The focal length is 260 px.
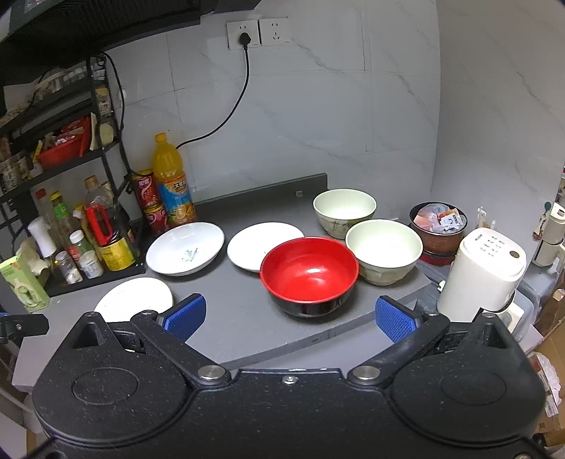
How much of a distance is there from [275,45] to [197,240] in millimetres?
564

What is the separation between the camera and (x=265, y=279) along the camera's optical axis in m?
0.41

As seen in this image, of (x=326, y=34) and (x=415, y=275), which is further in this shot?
(x=326, y=34)

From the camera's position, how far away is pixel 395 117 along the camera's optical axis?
795 millimetres

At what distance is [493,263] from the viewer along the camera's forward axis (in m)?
0.45

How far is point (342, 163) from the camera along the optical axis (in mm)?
822

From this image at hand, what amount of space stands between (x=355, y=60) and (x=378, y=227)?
541 mm

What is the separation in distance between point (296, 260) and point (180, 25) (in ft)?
2.05

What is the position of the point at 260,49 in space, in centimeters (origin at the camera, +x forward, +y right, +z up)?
(55.6, -7.9, 49.5)

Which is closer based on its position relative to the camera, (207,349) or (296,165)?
(207,349)

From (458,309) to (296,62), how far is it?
0.80m

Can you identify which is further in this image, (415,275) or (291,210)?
(291,210)

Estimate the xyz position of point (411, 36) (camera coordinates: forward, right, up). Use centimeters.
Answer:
(64.1, 43.1, 71.0)

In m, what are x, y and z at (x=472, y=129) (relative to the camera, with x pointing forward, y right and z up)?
(0.722, 0.675, 0.395)

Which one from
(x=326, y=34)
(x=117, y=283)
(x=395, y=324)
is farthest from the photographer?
(x=326, y=34)

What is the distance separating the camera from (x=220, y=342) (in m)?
0.39

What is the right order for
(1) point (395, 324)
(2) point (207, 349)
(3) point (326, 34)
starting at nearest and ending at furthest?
(1) point (395, 324) → (2) point (207, 349) → (3) point (326, 34)

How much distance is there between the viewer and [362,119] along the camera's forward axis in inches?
29.97

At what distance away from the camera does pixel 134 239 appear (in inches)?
21.65

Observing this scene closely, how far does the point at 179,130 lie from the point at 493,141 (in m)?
1.01

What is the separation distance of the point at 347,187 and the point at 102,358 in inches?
34.86

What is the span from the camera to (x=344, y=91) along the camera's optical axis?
0.69 metres

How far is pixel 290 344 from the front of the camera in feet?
1.25
